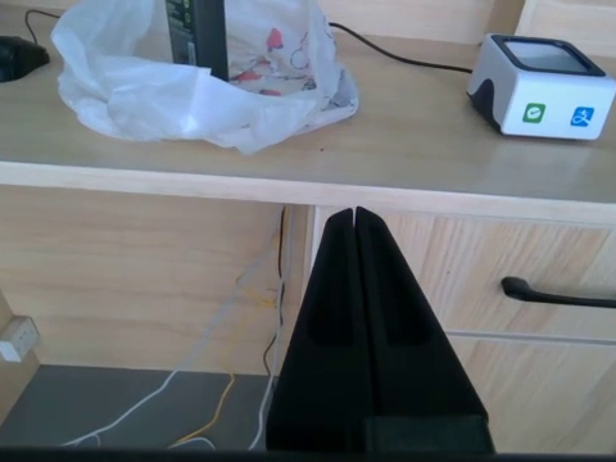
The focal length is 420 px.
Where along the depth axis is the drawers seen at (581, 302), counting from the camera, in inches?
12.9 in, roughly.
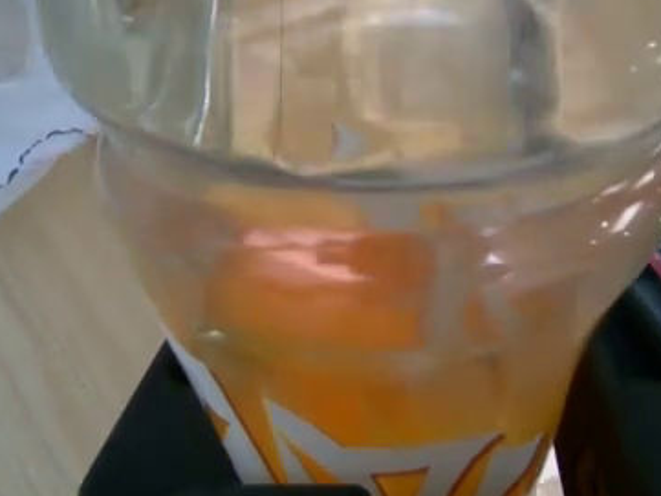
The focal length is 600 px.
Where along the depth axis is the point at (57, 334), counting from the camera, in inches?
12.5 in, roughly.
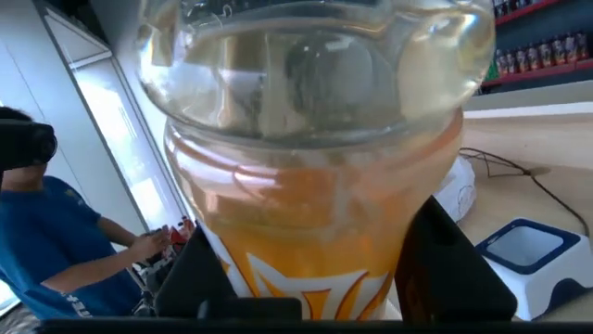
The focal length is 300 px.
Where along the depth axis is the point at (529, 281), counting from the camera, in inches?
13.6 in, roughly.
